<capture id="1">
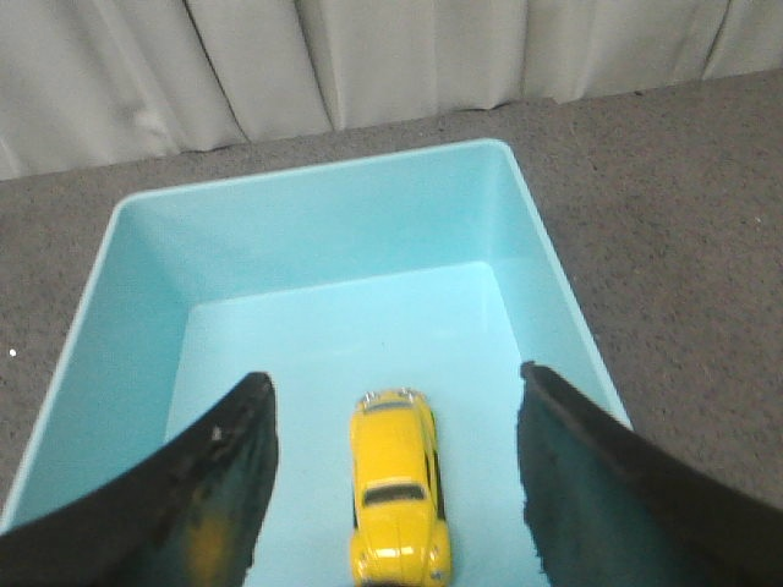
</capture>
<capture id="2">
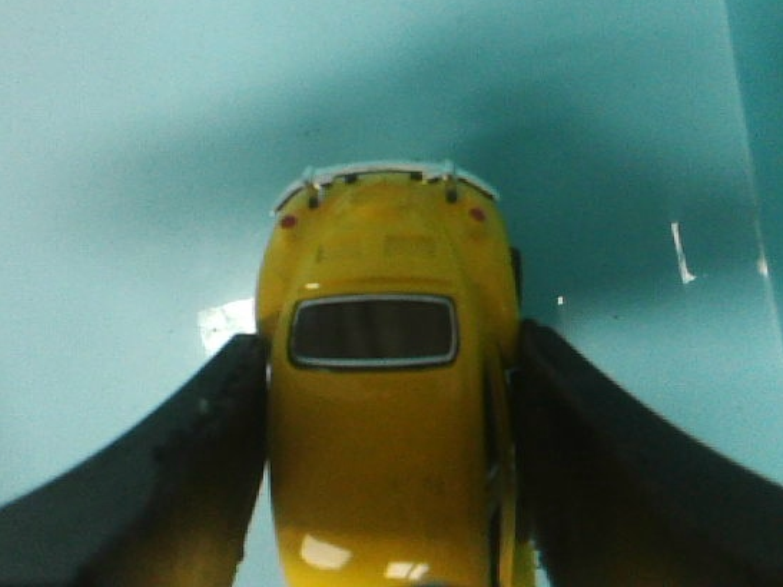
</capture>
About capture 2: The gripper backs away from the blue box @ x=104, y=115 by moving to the right.
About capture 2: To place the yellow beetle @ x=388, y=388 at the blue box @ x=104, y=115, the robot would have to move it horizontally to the left in the image.
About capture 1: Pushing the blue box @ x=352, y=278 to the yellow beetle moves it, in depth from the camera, closer
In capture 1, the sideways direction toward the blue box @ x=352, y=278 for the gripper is left.
